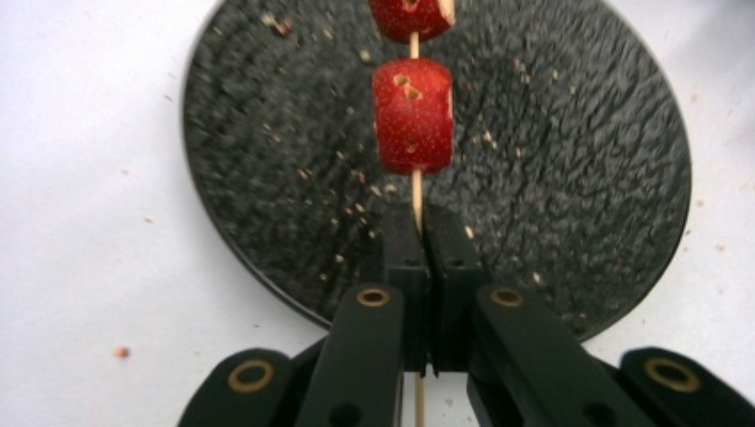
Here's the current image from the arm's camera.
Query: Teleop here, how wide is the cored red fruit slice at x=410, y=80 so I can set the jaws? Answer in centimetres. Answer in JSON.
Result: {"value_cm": 1.8}
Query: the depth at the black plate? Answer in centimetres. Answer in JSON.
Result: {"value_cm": 16.3}
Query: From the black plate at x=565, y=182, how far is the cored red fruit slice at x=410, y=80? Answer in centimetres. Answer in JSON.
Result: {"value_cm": 10.4}
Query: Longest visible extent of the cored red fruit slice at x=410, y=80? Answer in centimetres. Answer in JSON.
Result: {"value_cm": 2.6}
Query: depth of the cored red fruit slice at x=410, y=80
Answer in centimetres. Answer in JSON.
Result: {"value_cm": 9.0}
